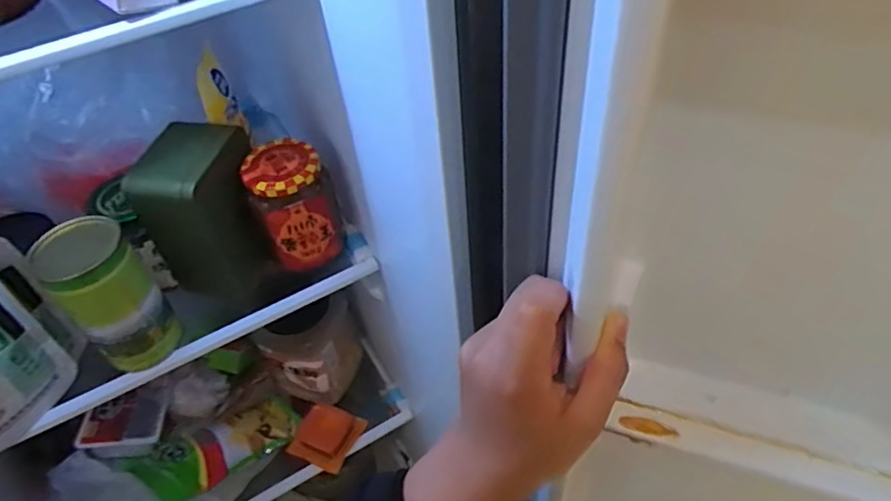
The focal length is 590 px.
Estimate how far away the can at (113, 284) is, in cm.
47.9
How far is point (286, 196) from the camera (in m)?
0.50
